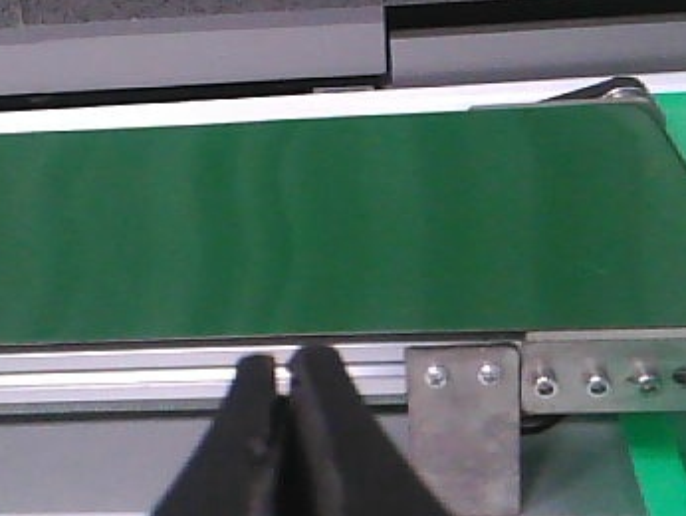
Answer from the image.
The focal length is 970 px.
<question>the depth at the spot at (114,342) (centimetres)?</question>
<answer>30.4 cm</answer>
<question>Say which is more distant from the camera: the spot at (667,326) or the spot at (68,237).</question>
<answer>the spot at (68,237)</answer>
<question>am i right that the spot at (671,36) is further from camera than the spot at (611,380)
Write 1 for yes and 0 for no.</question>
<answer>1</answer>
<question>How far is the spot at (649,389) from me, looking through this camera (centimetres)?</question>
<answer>29.7 cm</answer>
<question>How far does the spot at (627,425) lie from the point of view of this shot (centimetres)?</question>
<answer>32.2 cm</answer>
